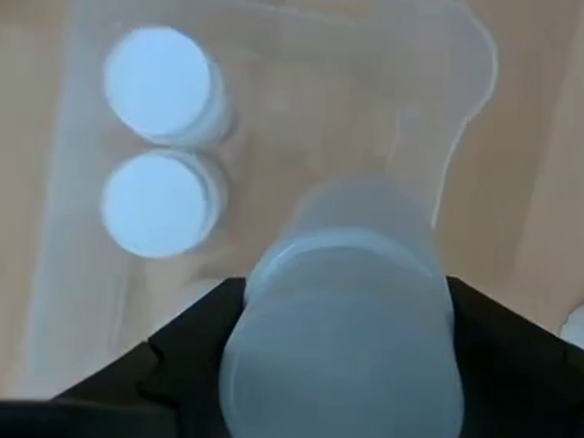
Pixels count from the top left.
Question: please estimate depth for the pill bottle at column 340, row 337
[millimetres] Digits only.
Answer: 74

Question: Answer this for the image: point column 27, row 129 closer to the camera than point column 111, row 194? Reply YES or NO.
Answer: NO

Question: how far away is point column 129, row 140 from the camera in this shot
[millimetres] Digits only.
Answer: 238

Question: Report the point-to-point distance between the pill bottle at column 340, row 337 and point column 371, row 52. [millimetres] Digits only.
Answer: 198

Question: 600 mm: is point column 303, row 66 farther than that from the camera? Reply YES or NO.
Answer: NO

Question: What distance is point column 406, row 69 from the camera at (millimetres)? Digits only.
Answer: 246

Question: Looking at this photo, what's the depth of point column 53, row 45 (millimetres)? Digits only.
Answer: 231

